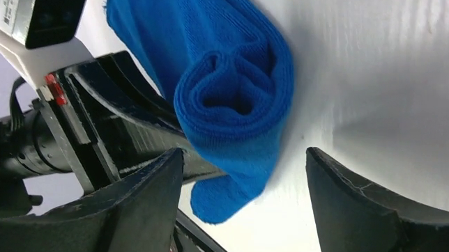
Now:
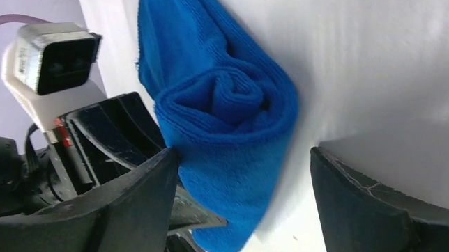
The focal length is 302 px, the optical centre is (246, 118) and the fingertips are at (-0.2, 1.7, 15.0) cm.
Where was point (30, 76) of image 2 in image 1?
[17, 27]
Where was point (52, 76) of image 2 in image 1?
[42, 29]
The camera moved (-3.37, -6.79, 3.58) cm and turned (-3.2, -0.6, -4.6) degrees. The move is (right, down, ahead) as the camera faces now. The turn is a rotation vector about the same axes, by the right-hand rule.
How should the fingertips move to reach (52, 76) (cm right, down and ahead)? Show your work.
Same point in image 1: (42, 29)
Lens distortion: small
Corrected for the turn = (42, 29) rotated by (3.2, 0.6, 4.6) degrees = (51, -5)
Disparity in y = -5 − 76 = -81 px
Pixels from centre = -5 − 118 = -123 px
Depth = (focal length × move down − pixels from centre × move ahead) / disparity = (302 × (-6.79) − (-123) × 3.58) / (-81) = (-2050.58 − (-440.34)) / (-81) = -1610.24 / (-81) = 19.9 cm
Right of the camera = (x − centre x) × depth / focal length = (52 − 246) × 19.9 / 302 = -12.8 cm
Down from the camera = (y − centre y) × depth / focal length = (76 − 118) × 19.9 / 302 = -2.8 cm
Offset = (right, down, depth) − fingertips = (-12.8, -2.8, 19.9) − (-0.2, 1.7, 15.0) = (-12.6, -4.5, 4.9) cm
Between the fingers? no
